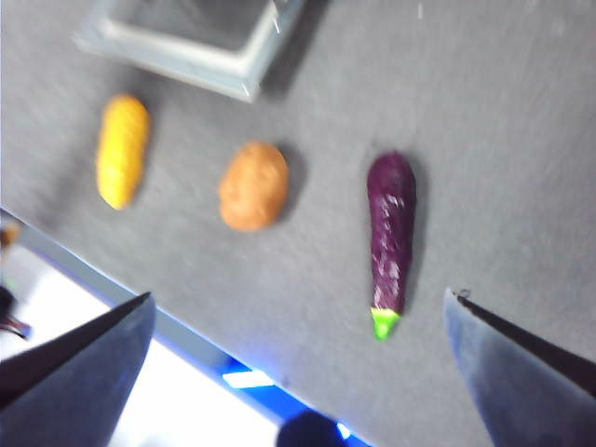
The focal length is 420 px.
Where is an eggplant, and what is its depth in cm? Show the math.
Pixel: (392, 182)
Edges: (390, 152), (395, 323)
Span in pixels = √((395 - 390)² + (323 - 152)²) = 171 px
Real span ≈ 15.2 cm
Depth = focal length · real span / span in pixels = 420 · 15.2 / 171 = 37.3 cm
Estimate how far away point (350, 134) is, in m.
0.43
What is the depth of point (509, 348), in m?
0.10
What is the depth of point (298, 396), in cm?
39.6
